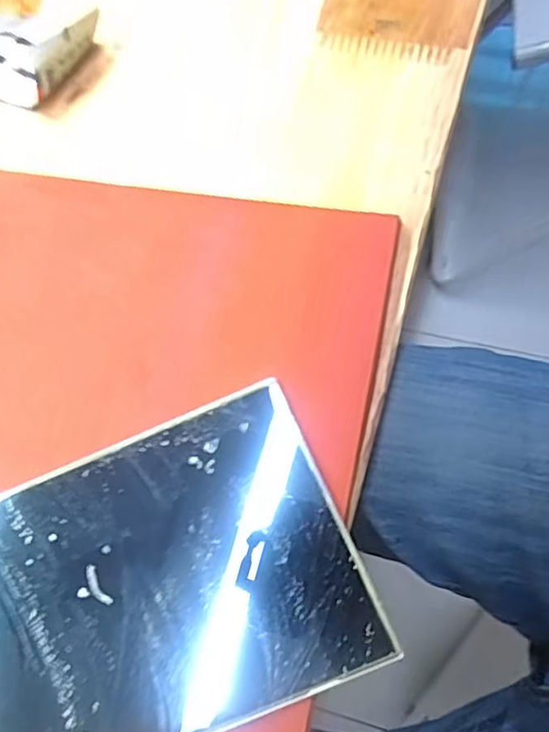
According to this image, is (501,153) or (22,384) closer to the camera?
(22,384)

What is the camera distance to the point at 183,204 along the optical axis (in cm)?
28.5

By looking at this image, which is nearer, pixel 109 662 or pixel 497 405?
pixel 109 662

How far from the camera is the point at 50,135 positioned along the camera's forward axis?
0.312 m

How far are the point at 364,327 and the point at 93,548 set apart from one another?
5.60 inches

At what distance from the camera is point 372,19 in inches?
12.71

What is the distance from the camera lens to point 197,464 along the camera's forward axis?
0.238 m

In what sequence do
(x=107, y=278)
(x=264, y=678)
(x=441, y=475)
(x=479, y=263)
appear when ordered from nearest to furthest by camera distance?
(x=264, y=678)
(x=107, y=278)
(x=441, y=475)
(x=479, y=263)

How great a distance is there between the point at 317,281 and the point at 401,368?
132mm

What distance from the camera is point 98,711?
0.202 metres

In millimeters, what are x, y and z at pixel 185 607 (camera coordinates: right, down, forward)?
(-33, 89, 217)

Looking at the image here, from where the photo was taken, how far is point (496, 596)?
0.407 meters

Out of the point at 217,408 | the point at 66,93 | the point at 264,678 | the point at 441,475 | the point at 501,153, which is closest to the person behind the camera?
the point at 264,678

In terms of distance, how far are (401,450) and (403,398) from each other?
3.0 centimetres

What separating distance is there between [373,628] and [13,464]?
0.154 meters

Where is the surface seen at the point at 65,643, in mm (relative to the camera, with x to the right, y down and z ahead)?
(-78, 103, 211)

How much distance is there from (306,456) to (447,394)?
166 millimetres

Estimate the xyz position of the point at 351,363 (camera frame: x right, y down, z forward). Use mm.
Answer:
(31, 0, 265)

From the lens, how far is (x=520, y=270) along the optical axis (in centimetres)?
110.6

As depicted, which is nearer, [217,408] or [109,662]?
[109,662]

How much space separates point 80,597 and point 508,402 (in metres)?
0.271

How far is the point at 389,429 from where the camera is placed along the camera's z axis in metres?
0.375

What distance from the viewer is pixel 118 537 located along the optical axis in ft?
0.746
